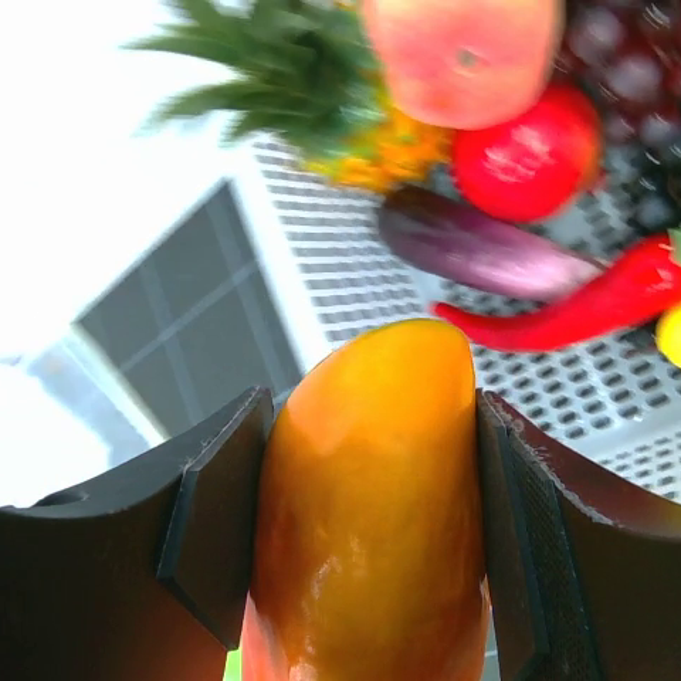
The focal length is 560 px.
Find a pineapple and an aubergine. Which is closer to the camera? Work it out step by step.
Pineapple: pixel (304, 84), depth ≈ 25.6 cm
Aubergine: pixel (450, 240), depth ≈ 31.2 cm
Depths: 25.6 < 31.2
Closer: pineapple
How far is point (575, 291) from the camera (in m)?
0.27
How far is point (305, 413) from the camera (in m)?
0.12
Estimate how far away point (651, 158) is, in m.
0.26
